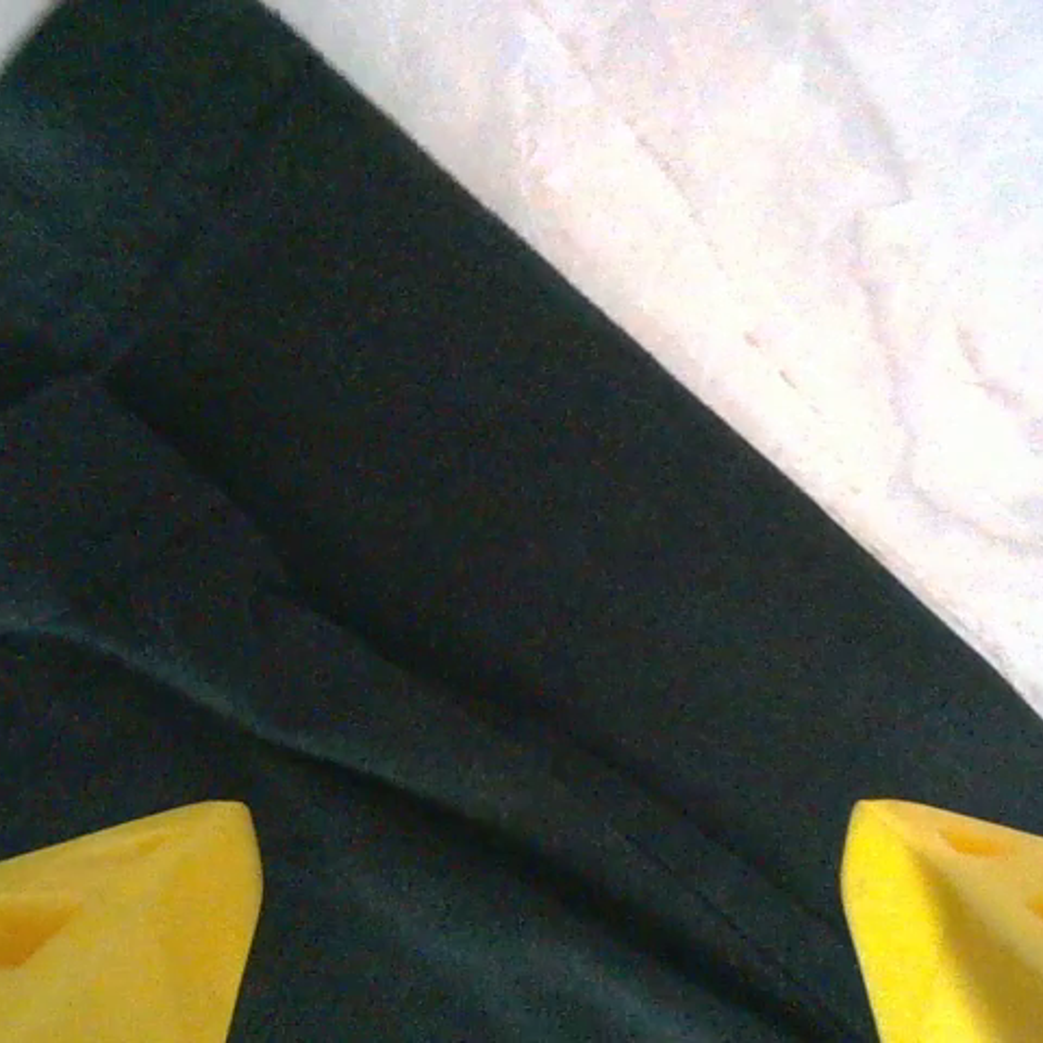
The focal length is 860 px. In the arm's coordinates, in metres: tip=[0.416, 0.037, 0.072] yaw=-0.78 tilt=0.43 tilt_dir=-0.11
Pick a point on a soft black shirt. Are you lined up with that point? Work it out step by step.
Soft black shirt: pixel (403, 542)
Spot straight below the gripper: (436, 676)
Offset right in the image ≈ -0.006 m
Offset up in the image ≈ 0.024 m
Image right, in the arm's axes = (cos(yaw), sin(yaw)) = (cos(-0.78), sin(-0.78)) = (0.711, -0.703)
Image up, in the arm's axes = (-sin(yaw), cos(yaw)) = (0.703, 0.711)
Move = offset right × image right + offset up × image up = -0.006 × (0.711, -0.703) + 0.024 × (0.703, 0.711) = (0.013, 0.021) m
Goal = tip + move = (0.416, 0.037) + (0.013, 0.021) = (0.429, 0.058) m
Distance to move = √(0.013² + 0.021²) = 0.025 m
Lined up (within 0.02 m)? 0.025 ≥ 0.02, so no
